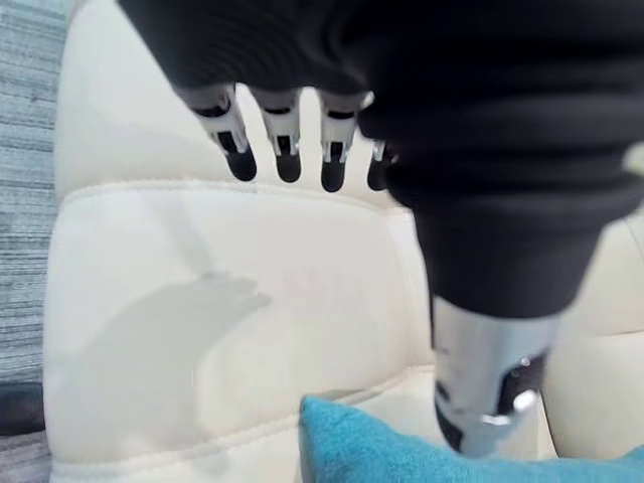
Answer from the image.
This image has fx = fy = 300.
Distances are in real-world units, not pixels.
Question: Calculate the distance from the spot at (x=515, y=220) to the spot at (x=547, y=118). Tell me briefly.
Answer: Somewhere around 0.6 inches.

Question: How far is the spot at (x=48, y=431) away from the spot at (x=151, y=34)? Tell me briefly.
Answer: Approximately 7.6 inches.

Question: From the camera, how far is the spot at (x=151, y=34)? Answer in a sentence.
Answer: Its depth is about 2.5 inches.

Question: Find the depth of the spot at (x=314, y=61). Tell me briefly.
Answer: Roughly 2.4 inches.

